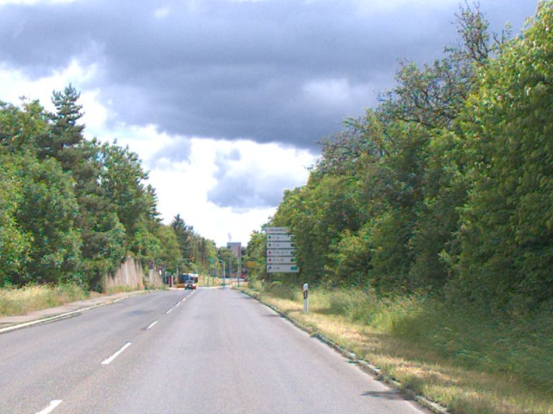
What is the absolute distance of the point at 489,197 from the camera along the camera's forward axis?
1058 inches

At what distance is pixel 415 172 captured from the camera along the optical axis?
150 ft

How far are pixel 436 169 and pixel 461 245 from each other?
8.77 m

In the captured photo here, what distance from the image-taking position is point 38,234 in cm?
6307

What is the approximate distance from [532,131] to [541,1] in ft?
7.35

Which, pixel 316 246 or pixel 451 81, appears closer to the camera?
pixel 451 81

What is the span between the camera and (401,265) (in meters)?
44.2

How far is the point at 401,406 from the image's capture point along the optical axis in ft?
46.1

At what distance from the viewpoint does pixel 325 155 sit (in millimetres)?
75895

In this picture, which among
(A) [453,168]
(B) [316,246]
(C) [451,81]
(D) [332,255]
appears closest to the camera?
(A) [453,168]

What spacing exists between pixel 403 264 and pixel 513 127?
68.9ft

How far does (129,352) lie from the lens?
23.3m

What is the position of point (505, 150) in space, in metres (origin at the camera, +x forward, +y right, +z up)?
(25.84, 4.84, 1.13)

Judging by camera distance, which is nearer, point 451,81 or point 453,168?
point 453,168

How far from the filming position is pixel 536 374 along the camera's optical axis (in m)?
16.3

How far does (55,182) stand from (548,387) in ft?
170

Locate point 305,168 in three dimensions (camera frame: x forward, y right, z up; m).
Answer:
(79.43, 1.92, 2.36)

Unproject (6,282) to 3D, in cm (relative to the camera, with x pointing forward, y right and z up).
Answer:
(5315, -1191, -316)

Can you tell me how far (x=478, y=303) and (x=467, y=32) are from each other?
18.5m

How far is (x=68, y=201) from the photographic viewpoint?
64098 mm

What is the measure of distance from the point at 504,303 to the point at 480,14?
20617mm

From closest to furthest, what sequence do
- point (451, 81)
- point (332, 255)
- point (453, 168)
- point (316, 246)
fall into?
point (453, 168) < point (451, 81) < point (332, 255) < point (316, 246)
